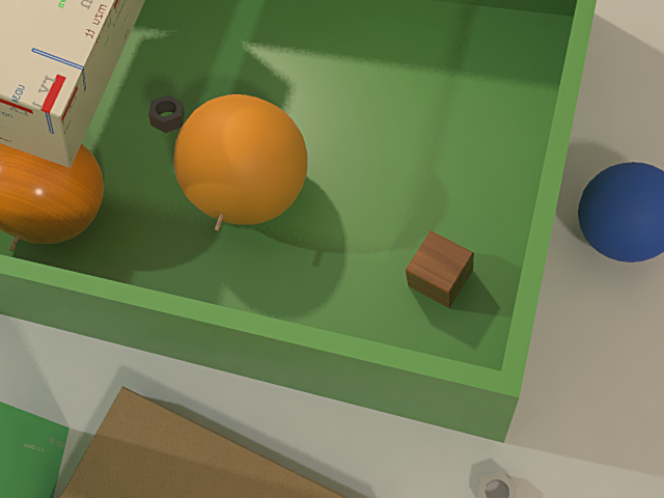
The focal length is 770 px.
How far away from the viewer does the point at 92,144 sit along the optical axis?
0.547 meters

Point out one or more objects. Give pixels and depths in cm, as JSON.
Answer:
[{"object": "ball", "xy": [632, 212], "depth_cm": 41.4}, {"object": "nut", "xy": [163, 107], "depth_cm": 47.1}, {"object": "cube", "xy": [440, 269], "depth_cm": 44.1}]

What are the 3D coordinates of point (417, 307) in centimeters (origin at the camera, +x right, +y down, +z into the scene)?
(5.1, 3.5, 46.4)

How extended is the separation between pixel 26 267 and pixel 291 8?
0.290 m

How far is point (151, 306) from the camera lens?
0.362 metres

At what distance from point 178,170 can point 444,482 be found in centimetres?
23.4

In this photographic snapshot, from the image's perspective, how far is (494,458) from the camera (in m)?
0.428

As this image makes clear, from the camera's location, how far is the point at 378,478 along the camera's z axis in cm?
43.2

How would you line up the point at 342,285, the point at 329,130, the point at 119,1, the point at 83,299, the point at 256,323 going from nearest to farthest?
the point at 256,323 < the point at 83,299 < the point at 119,1 < the point at 342,285 < the point at 329,130

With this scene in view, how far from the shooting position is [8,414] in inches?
16.00

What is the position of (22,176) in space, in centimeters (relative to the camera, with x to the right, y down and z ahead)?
(-18.3, -4.3, 45.4)

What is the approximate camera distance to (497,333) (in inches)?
17.76

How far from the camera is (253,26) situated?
0.566 metres

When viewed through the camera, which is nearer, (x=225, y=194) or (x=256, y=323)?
(x=256, y=323)

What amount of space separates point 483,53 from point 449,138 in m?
0.070

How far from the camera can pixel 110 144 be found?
544mm

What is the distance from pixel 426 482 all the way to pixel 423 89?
0.255 m

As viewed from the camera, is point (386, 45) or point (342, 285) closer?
point (342, 285)
